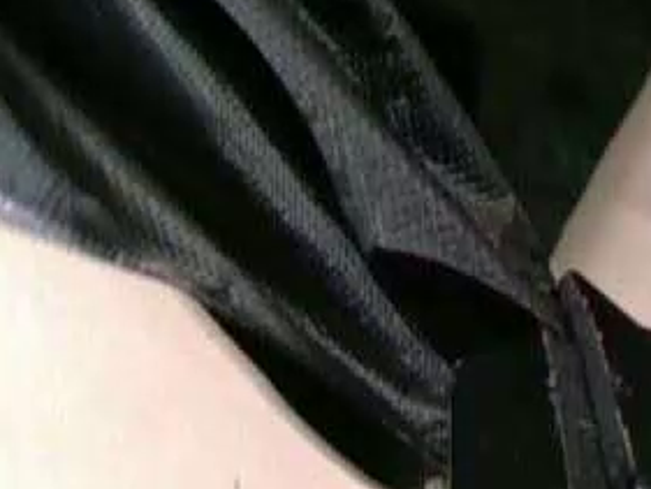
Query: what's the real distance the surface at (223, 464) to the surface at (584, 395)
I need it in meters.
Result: A straight line from the surface at (223, 464) to the surface at (584, 395) would be 0.339 meters long.
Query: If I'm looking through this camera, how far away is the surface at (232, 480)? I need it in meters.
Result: The estimated depth of the surface at (232, 480) from the camera is 0.429 meters.
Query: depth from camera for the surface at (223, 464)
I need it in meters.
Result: Seen from the camera, the surface at (223, 464) lies at a depth of 0.426 meters.
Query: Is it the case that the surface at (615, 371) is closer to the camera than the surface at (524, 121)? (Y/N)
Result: Y
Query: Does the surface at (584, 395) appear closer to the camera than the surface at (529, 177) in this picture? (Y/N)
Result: Y
